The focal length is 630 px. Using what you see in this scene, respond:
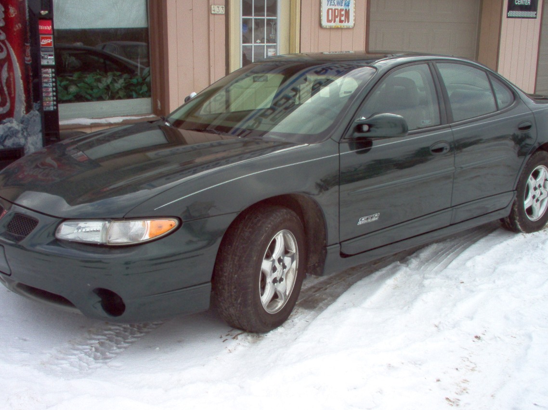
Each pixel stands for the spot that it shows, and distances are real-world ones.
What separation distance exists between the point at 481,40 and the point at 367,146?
30.8ft

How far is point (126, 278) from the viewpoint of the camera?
2968mm

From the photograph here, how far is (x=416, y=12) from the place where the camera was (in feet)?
35.3

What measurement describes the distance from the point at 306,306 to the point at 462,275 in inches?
46.7

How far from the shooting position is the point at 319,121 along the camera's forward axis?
389cm

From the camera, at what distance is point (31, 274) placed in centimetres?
311

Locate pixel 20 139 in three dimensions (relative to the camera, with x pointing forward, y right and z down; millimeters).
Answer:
(5797, -2353, -613)

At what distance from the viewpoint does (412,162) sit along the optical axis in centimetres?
414

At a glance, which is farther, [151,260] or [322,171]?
[322,171]

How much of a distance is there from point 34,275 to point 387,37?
849cm

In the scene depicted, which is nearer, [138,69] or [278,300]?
[278,300]

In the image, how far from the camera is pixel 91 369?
3121 millimetres

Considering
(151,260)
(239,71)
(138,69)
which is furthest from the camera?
(138,69)

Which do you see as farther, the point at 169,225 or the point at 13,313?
the point at 13,313

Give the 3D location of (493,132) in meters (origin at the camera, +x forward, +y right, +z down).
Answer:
(4.73, 1.63, -0.54)

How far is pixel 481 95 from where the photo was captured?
4841 millimetres

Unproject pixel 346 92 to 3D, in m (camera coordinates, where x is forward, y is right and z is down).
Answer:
(4.04, 0.47, -0.72)

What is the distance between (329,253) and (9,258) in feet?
5.80

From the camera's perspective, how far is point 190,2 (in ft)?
24.8

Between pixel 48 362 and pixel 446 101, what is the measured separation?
3.12 metres

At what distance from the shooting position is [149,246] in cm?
298

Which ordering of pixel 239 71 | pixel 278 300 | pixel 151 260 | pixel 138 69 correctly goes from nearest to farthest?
pixel 151 260 → pixel 278 300 → pixel 239 71 → pixel 138 69

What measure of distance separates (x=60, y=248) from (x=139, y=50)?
5090 mm
